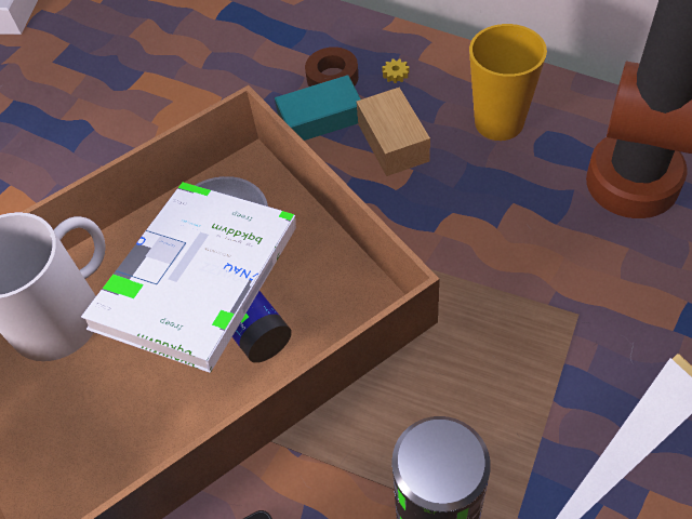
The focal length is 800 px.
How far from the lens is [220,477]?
0.67 metres

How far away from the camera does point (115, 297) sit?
0.68m

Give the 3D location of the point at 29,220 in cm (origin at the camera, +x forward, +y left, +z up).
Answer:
(69.6, 27.4, 3.4)

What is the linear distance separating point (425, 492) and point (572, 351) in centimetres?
24.5

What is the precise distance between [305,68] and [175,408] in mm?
414

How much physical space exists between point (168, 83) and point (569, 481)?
2.026 ft

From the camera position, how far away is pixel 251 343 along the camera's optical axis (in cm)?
68.9

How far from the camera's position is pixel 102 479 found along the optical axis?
67.3cm

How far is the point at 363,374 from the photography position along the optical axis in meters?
0.71

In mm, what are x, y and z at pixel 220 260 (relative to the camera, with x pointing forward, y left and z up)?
(711, 111, 0)

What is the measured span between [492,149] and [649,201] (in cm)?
17.0

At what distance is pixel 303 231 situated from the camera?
799 millimetres

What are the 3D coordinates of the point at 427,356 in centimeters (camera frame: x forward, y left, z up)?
(71.7, -7.3, -8.6)

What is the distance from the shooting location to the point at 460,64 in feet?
3.02

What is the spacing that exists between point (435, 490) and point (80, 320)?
14.62 inches

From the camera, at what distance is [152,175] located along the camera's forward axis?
813 mm

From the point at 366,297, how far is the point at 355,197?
0.10 metres

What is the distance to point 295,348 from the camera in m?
0.73
